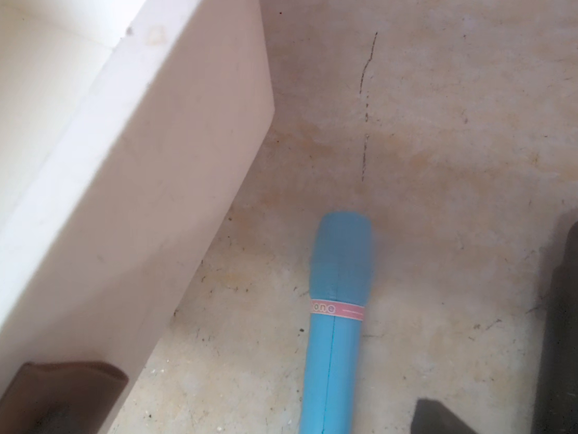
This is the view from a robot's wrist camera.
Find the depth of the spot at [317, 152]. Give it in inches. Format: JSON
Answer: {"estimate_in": 12.9}
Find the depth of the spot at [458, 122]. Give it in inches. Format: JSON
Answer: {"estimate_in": 12.8}
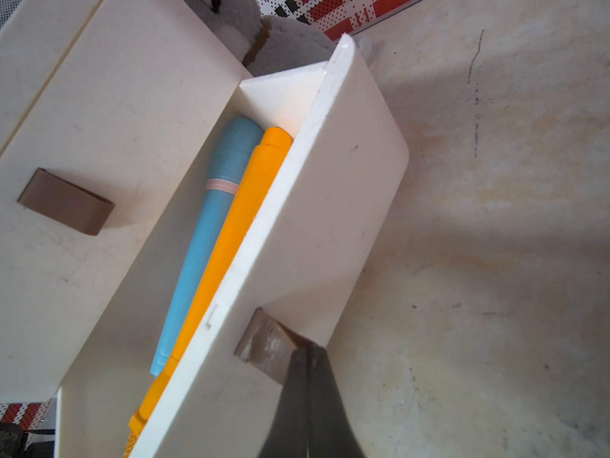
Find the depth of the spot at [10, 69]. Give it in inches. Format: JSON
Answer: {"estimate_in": 4.8}
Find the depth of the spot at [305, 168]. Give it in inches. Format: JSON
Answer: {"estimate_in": 4.1}
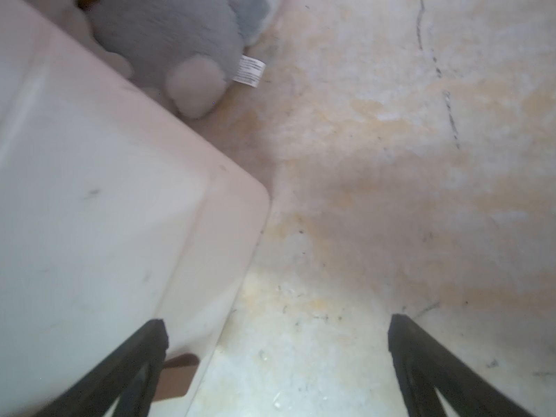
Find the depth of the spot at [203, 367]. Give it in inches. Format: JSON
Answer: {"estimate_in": 7.2}
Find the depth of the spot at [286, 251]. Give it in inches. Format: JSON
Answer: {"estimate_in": 7.3}
